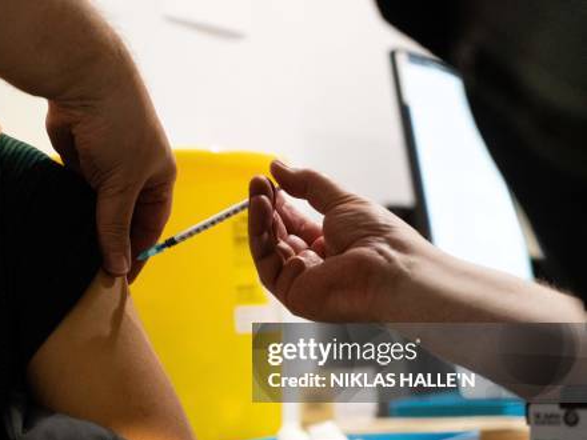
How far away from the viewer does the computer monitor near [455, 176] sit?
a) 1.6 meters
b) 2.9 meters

a

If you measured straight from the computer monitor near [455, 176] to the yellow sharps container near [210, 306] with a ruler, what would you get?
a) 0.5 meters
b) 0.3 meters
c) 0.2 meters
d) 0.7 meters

a

